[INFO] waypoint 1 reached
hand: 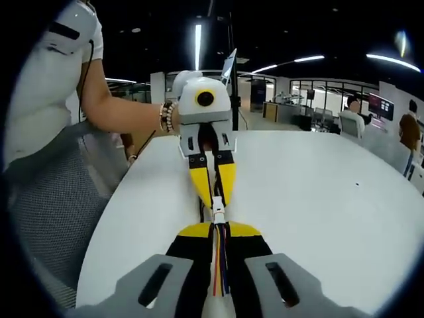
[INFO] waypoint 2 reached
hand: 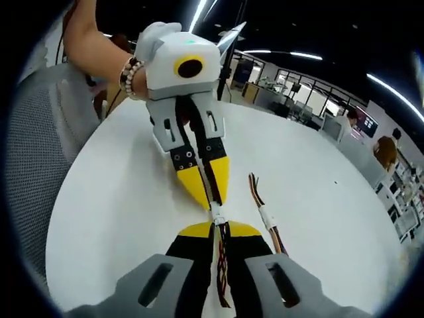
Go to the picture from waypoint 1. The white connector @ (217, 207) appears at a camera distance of 14.2 centimeters.
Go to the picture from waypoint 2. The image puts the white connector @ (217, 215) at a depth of 13.5 centimeters.
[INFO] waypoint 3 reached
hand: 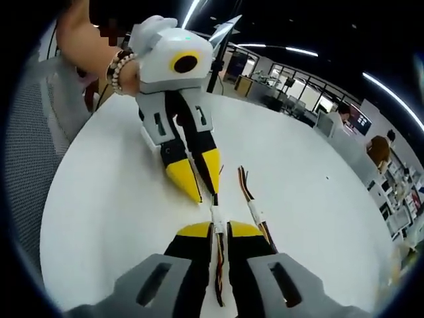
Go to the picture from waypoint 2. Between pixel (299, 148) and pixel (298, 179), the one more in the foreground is pixel (298, 179).
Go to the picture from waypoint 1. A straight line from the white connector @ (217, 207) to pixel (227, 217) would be 6.7 centimeters long.
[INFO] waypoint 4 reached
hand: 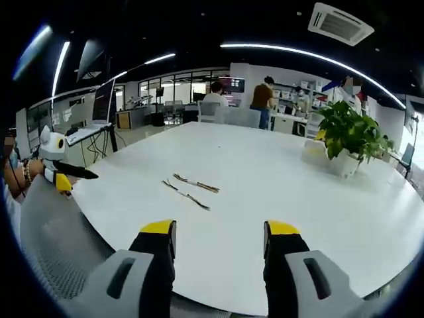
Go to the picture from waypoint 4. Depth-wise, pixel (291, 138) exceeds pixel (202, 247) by 71.8 centimeters.
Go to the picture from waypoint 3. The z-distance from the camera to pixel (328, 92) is 386.6 centimeters.
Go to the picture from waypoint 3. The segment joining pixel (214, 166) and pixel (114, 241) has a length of 13.1 centimeters.
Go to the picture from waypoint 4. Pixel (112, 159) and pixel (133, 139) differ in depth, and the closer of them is pixel (112, 159).
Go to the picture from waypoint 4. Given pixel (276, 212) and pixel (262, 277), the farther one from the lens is pixel (276, 212).
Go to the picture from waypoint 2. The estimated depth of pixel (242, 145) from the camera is 29.7 centimeters.
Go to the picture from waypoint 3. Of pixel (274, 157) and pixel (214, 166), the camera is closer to pixel (214, 166).
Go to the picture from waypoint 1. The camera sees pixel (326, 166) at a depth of 32.6 centimeters.
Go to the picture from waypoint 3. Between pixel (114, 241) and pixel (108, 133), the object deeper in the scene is pixel (108, 133).
